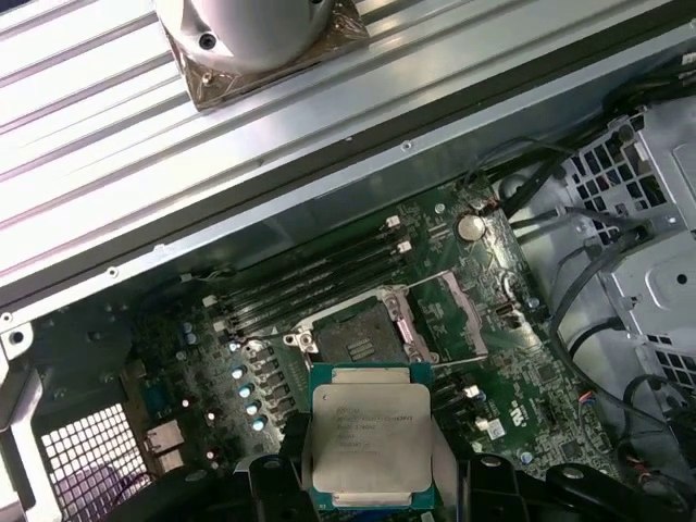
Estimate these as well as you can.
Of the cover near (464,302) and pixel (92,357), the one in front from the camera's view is pixel (92,357).
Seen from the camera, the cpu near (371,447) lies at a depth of 15 cm.
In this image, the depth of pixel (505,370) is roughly 32 cm.
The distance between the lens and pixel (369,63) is 37 cm.
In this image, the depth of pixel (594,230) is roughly 34 cm.
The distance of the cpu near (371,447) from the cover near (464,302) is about 20 cm.
